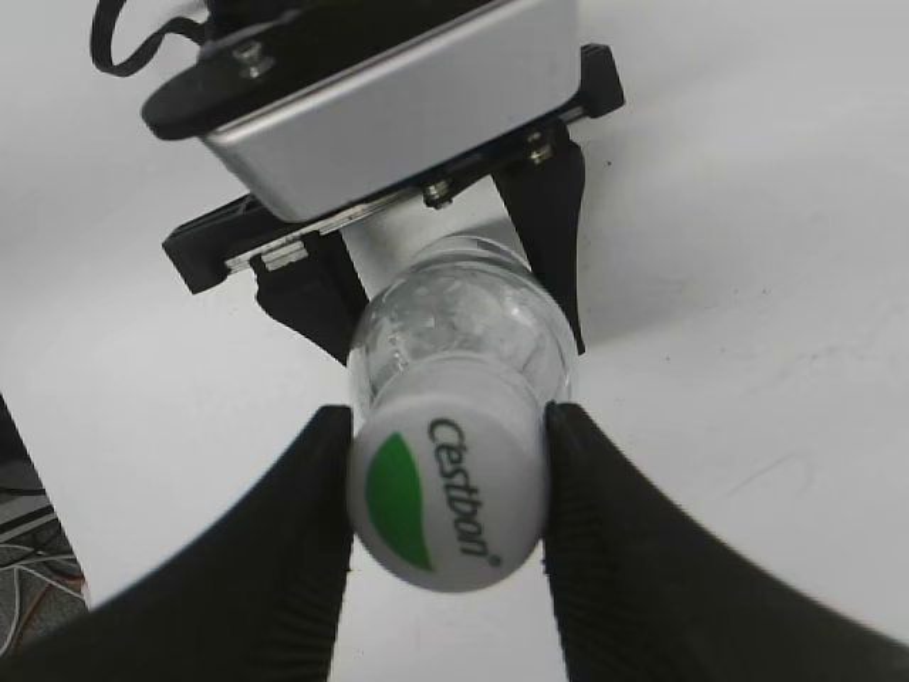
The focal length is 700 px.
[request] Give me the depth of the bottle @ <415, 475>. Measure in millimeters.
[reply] Approximately 98mm.
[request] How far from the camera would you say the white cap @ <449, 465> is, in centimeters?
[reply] Approximately 9.7cm.
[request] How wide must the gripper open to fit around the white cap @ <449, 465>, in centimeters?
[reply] Approximately 2.9cm.
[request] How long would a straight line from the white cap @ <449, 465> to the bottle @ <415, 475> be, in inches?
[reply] Approximately 0.2in.
